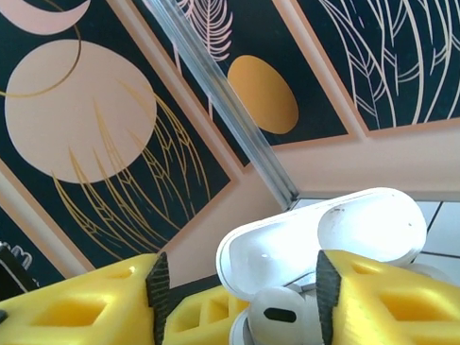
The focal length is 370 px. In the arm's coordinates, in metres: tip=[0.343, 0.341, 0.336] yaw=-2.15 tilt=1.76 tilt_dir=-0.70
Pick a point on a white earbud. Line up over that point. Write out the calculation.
White earbud: pixel (278, 319)
Where the gripper would land: (287, 333)
Gap right in the image ≈ -0.002 m
Gap up in the image ≈ 0.005 m
Image right, in the arm's axes = (cos(yaw), sin(yaw)) = (cos(-2.15), sin(-2.15)) = (-0.547, -0.837)
Image up, in the arm's axes = (-sin(yaw), cos(yaw)) = (0.837, -0.547)
Move = gap right × image right + gap up × image up = -0.002 × (-0.547, -0.837) + 0.005 × (0.837, -0.547) = (0.005, -0.001) m
Target = tip + move = (0.343, 0.341) + (0.005, -0.001) = (0.348, 0.340) m
Length of the move = √(0.005² + (-0.001)²) = 0.005 m
Already lined up (within 0.02 m)? 0.005 < 0.02, so yes
